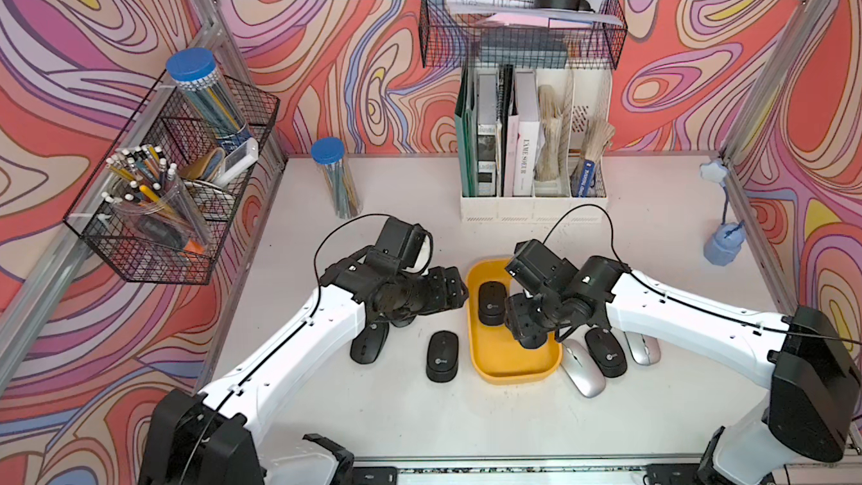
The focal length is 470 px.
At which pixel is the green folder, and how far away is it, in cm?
(466, 118), 88.3 cm
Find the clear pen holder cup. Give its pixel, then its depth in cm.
(141, 180), 60.9 cm
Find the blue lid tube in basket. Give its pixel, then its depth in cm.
(195, 72), 70.6 cm
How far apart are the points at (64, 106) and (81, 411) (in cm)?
41.9
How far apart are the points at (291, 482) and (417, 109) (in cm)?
82.9
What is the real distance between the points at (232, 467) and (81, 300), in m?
0.449
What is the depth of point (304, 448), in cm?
62.6
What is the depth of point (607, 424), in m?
0.826
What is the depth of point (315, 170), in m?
0.976
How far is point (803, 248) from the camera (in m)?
0.989
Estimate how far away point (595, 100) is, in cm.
112.1
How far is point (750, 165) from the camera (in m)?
1.184
